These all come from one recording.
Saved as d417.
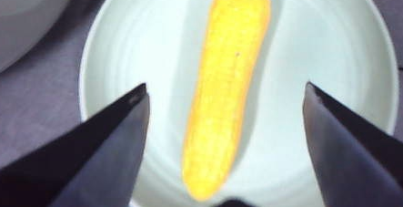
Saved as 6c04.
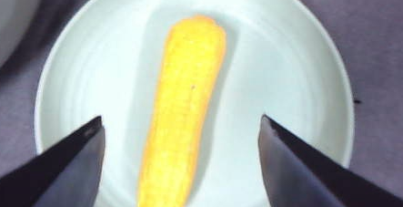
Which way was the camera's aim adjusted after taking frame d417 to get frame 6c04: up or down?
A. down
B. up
B.
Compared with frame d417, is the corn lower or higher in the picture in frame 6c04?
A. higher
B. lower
B.
